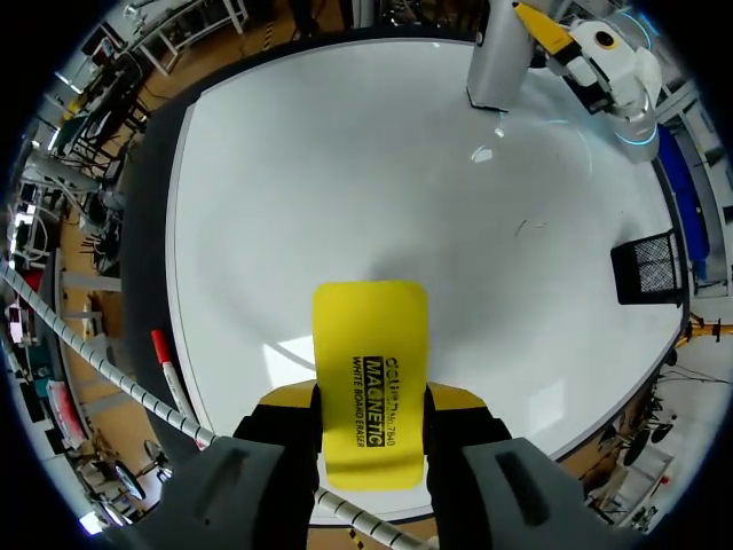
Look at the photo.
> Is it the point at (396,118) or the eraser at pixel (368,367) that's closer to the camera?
The eraser at pixel (368,367)
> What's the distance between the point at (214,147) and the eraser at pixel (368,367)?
0.276 m
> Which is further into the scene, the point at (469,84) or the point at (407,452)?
The point at (469,84)
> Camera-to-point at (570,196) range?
0.188 m
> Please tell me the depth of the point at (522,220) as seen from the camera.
0.186 m
